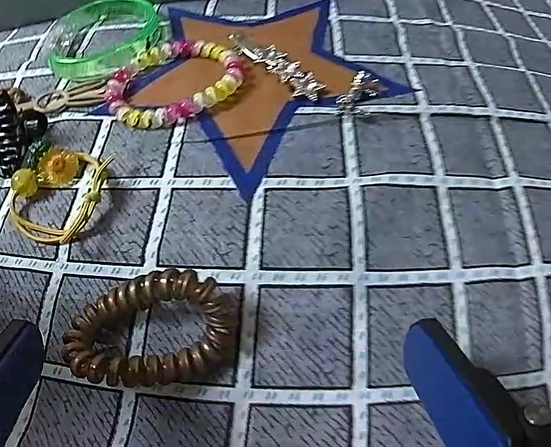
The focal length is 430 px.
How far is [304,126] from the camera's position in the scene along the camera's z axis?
191mm

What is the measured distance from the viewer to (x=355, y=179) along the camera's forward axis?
177 mm

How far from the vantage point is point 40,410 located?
0.128 metres

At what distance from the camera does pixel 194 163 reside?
0.183m

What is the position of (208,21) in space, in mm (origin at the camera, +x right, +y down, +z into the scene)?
(-39, -125, 242)

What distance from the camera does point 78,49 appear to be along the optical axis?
0.233 meters

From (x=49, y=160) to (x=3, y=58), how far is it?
0.135 m

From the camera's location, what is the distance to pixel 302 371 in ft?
0.454

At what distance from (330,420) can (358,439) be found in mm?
11

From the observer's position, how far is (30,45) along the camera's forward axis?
0.793 ft

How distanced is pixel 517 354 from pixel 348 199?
0.301ft

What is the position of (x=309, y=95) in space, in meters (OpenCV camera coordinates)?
(0.017, -0.061, 0.201)

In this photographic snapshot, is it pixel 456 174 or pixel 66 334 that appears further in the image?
pixel 456 174

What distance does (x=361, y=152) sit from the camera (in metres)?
0.185

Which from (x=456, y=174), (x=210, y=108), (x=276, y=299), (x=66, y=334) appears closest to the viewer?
(x=66, y=334)

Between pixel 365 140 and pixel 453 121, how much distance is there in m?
0.049

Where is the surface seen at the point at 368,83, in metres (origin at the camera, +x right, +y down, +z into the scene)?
(0.048, -0.070, 0.204)

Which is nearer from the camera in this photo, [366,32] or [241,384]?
[241,384]

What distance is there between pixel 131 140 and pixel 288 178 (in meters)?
0.077

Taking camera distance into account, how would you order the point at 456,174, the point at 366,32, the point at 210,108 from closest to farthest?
1. the point at 456,174
2. the point at 210,108
3. the point at 366,32

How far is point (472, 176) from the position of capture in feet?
0.579

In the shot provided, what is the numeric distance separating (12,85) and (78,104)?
6.7 centimetres
